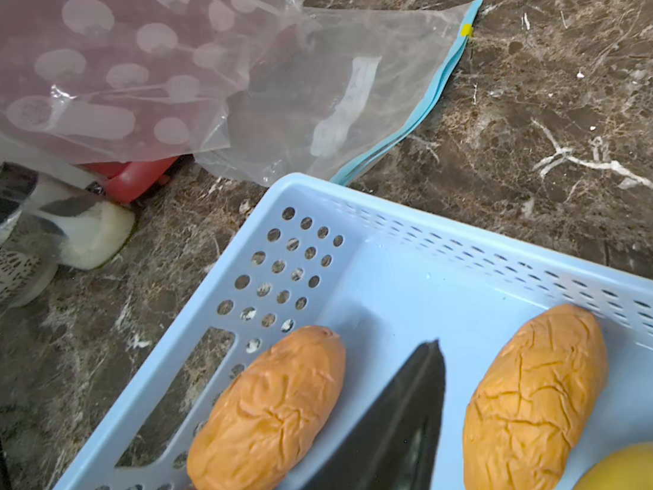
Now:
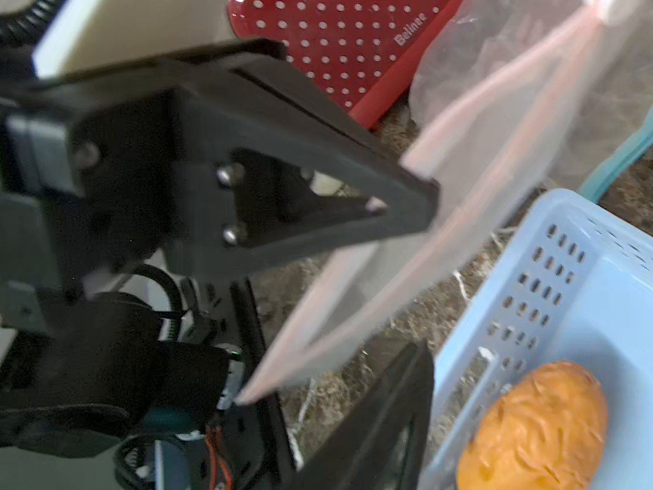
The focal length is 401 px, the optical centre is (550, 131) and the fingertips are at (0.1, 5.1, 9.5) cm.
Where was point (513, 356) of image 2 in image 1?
[262, 338]
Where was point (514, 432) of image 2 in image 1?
[239, 391]
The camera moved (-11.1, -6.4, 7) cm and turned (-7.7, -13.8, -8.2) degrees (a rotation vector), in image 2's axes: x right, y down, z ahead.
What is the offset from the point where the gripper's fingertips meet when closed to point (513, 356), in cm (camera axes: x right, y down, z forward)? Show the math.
Same point in image 1: (262, 338)
Lens distortion: small
Without the rotation = (262, 338) rotated by (7.7, 13.8, 8.2) degrees = (381, 224)
Shift in x = 381 - 513 = -132 px
Pixels from centre = 381 - 550 = -169 px
Depth = (focal length * move right - pixels from centre * move ahead) / shift = (401 * (-11.1) - (-169) * 7) / (-132) = (-4451.1 - (-1183)) / (-132) = -3268.1 / (-132) = 24.8 cm
Right of the camera ~ -2.3 cm
Down from the camera ~ 13.0 cm
From the fingertips = (right, down, depth) - fingertips = (-2.3, 13.0, 24.8) - (0.1, 5.1, 9.5) = (-2.4, 7.9, 15.3) cm
If I closed now, would that point be between the fingertips? no
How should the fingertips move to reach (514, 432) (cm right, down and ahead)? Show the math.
Same point in image 1: (239, 391)
Lens distortion: small
Without the rotation = (239, 391) rotated by (7.7, 13.8, 8.2) degrees = (362, 261)
Shift in y = 261 - 432 = -171 px
Pixels from centre = 261 - 131 = 130 px
Depth = (focal length * move down - pixels from centre * move ahead) / shift = (401 * (-6.4) - 130 * 7) / (-171) = (-2566.4 - 910) / (-171) = -3476.4 / (-171) = 20.3 cm
Right of the camera ~ -1.8 cm
Down from the camera ~ 14.2 cm
From the fingertips = (right, down, depth) - fingertips = (-1.8, 14.2, 20.3) - (0.1, 5.1, 9.5) = (-1.9, 9.1, 10.8) cm
If I closed now, would that point be between the fingertips? no
